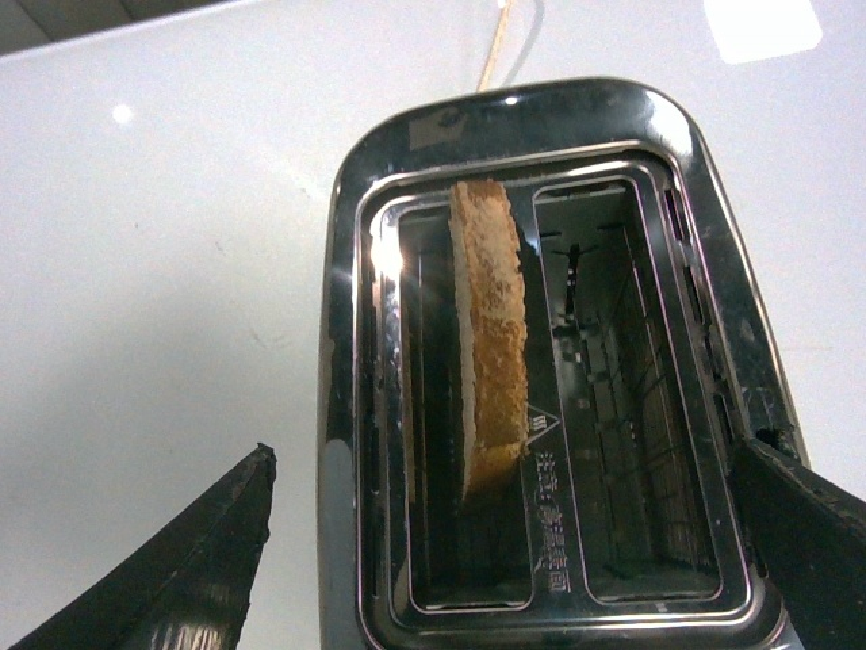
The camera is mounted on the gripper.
How far ahead of the fingertips, along the approach axis, is the bread located at (490, 367)?
A) 1.9 inches B) 4.1 inches
=> A
how far left-right is the bread located at (490, 367) relative to the hand
=> right 0.3 inches
